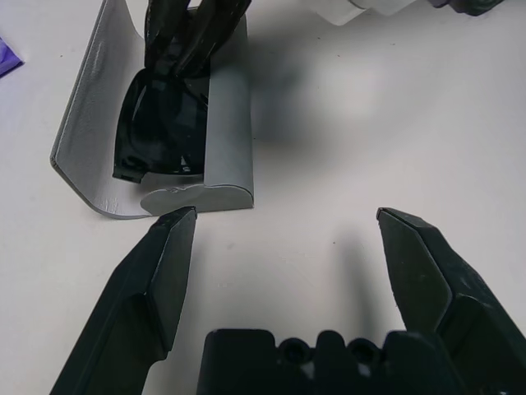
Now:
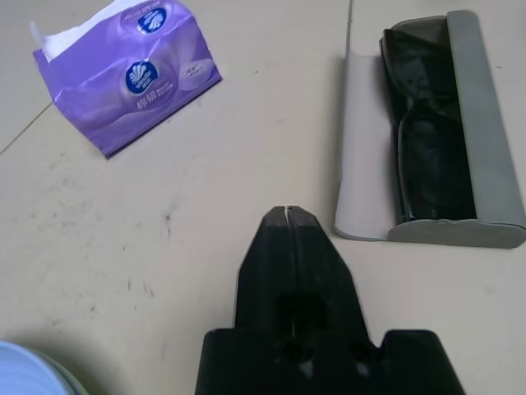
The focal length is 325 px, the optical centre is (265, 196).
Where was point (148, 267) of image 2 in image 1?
out of view
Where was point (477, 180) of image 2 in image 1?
[208, 150]
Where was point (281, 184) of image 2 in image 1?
hidden
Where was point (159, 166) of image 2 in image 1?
out of view
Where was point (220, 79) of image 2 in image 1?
[20, 63]
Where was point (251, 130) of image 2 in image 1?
[43, 115]
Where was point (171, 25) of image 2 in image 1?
out of view
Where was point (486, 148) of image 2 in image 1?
[222, 122]
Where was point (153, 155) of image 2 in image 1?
out of view
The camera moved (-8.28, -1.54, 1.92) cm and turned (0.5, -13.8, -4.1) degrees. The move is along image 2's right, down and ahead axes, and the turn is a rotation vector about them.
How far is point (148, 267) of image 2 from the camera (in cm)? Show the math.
Match in image 1: out of view, so can't triangulate
Depth by eye: about 19.8 cm
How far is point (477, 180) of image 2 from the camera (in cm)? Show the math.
Match in image 1: (208, 150)
Lens distortion: small
Without the rotation = (208, 150) rotated by (-0.5, 13.8, 4.1) degrees = (290, 152)
Shift in x = 290 - 477 = -187 px
Pixels from centre = 290 - 265 = 25 px
Depth = (focal length * move right - pixels from centre * move ahead) / shift = (325 * (-8.28) - 25 * 1.92) / (-187) = (-2691 - 48) / (-187) = -2739 / (-187) = 14.6 cm
